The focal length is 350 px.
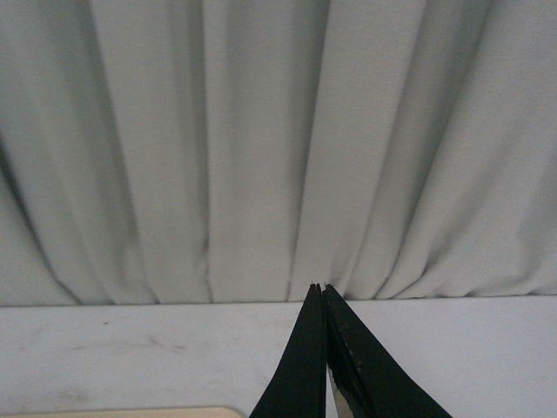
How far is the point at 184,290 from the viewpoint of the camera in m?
0.439

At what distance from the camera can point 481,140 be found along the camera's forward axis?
312mm

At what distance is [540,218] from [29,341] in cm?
62.0

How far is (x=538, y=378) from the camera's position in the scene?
386mm

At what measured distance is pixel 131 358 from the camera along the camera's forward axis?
0.397 metres

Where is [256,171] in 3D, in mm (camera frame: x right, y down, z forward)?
(-22, -40, 331)

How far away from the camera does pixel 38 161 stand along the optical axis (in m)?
0.328

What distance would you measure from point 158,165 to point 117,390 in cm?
24.4

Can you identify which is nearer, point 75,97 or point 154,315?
point 75,97

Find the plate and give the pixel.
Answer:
(175, 413)

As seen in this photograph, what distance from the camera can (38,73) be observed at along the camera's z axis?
0.868 feet

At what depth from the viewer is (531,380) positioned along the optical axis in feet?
1.258

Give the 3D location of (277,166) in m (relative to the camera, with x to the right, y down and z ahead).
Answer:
(-0.002, -0.044, 0.332)

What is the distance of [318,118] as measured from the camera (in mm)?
295

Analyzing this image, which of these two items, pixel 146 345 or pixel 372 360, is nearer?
pixel 372 360

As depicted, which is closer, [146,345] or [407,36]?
[407,36]

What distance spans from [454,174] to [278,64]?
19.7cm

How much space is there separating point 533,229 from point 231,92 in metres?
0.378
